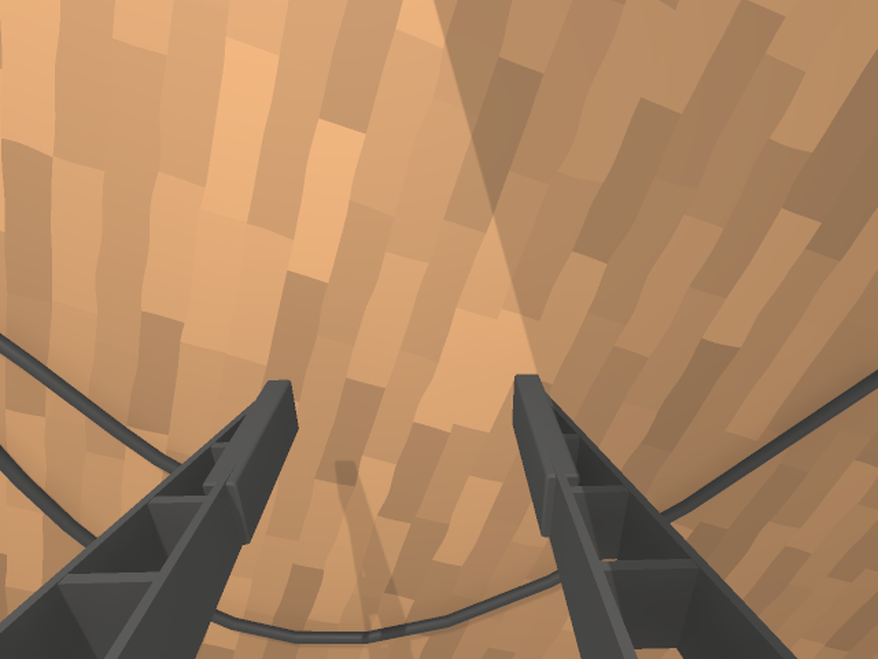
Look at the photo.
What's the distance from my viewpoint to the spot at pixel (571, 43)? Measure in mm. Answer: 127 millimetres or so.
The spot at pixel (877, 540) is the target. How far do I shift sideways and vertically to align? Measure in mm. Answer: Approximately 191 millimetres to the right and 86 millimetres down.
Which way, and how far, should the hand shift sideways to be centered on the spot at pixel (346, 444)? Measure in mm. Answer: 24 millimetres to the left to line up with the spot at pixel (346, 444).
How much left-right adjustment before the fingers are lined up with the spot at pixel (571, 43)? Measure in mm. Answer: 45 millimetres to the right.
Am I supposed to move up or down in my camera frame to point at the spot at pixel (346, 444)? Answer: Shift down.
